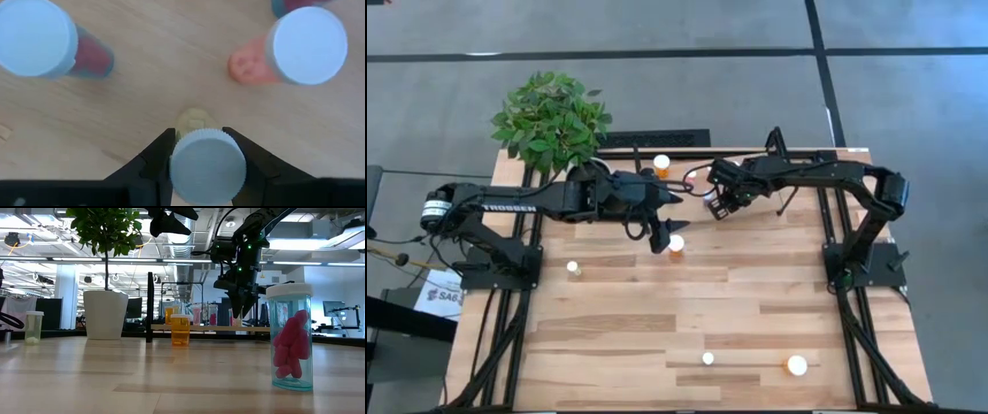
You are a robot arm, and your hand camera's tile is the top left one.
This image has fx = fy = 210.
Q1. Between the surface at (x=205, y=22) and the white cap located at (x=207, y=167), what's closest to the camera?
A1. white cap located at (x=207, y=167)

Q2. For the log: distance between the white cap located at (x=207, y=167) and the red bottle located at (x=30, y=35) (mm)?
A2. 74

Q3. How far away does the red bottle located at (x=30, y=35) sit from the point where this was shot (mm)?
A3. 70

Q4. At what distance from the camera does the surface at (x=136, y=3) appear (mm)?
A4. 129

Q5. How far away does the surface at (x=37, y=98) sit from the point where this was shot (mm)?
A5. 131

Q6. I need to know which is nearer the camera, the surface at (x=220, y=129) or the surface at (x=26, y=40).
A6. surface at (x=26, y=40)

